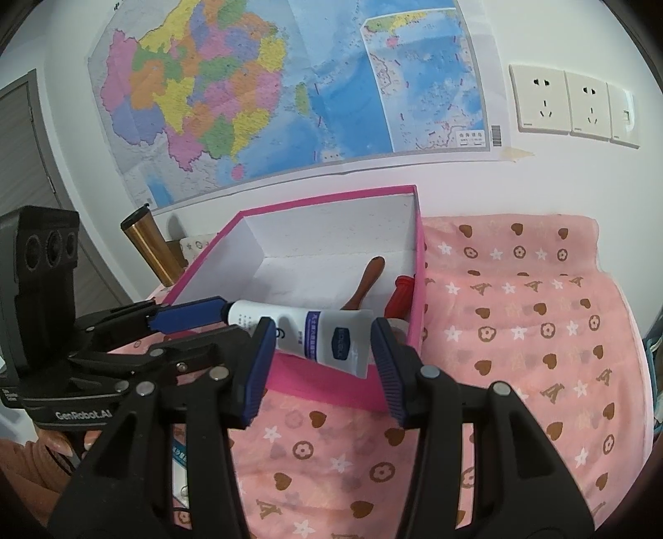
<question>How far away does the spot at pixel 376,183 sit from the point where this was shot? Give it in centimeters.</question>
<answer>35.0 cm from the camera.</answer>
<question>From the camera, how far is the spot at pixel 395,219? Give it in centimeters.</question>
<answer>It's roughly 33.8 cm from the lens.</answer>
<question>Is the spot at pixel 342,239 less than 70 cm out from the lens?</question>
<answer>yes</answer>
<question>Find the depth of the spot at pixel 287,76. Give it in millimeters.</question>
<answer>It's roughly 285 mm from the lens.</answer>
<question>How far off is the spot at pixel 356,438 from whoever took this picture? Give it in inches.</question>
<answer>Around 7.5 in.</answer>
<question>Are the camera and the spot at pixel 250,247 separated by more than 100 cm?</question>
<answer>no</answer>
